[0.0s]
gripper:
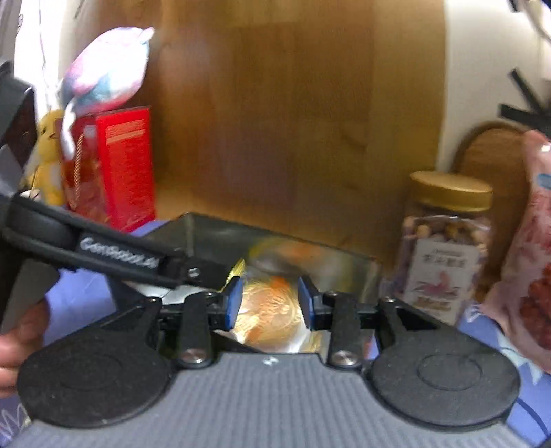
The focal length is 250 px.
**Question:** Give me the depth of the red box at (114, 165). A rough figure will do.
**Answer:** 0.31 m or so.

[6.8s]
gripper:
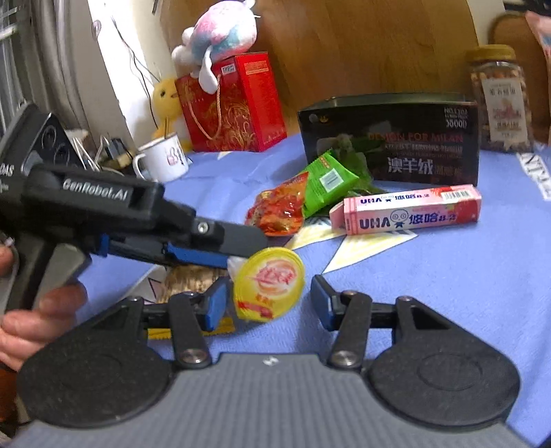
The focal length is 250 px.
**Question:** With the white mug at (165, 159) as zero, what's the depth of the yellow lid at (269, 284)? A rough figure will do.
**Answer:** Around -0.31 m, I think.

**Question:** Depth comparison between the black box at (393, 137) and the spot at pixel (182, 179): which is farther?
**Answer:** The spot at pixel (182, 179) is more distant.

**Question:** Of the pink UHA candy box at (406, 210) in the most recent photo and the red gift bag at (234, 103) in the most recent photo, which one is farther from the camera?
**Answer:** The red gift bag is further.

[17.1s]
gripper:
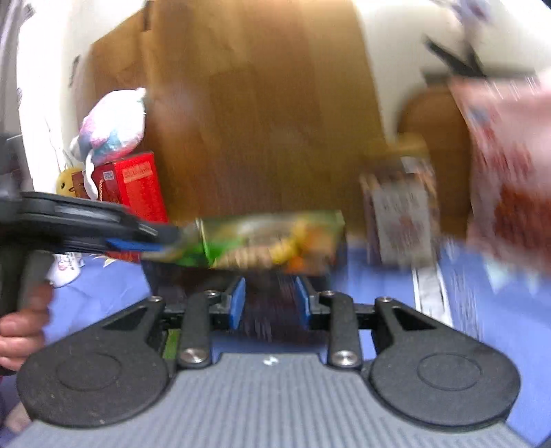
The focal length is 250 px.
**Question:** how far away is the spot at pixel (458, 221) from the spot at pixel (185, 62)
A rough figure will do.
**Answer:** Around 0.52 m, point to point.

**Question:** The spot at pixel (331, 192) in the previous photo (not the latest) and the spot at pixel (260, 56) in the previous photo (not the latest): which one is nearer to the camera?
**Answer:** The spot at pixel (331, 192) in the previous photo (not the latest) sits closer.

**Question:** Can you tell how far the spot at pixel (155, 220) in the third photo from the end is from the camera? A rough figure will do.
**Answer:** It's about 0.41 m away.

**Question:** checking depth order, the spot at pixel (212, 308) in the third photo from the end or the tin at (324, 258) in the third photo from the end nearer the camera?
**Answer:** The spot at pixel (212, 308) in the third photo from the end is nearer.

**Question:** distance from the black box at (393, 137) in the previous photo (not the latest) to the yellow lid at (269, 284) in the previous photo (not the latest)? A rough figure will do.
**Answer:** Straight line: 0.19 m.

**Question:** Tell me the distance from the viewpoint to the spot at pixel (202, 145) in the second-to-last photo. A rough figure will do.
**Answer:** The spot at pixel (202, 145) in the second-to-last photo sits about 0.55 m away.

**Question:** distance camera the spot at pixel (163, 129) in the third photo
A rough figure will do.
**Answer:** Its depth is about 0.45 m.

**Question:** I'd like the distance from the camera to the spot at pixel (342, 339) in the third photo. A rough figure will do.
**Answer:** Around 0.06 m.

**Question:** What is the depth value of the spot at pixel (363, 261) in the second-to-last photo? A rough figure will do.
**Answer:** Looks like 0.16 m.

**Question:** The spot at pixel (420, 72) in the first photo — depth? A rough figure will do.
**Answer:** Roughly 0.21 m from the viewpoint.

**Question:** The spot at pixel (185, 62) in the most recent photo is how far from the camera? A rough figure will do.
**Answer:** It's about 0.37 m away.

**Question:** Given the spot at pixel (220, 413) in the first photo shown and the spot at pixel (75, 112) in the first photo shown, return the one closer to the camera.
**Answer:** The spot at pixel (220, 413) in the first photo shown is in front.

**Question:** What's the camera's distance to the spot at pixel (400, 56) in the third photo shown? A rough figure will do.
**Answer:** About 0.27 m from the camera.

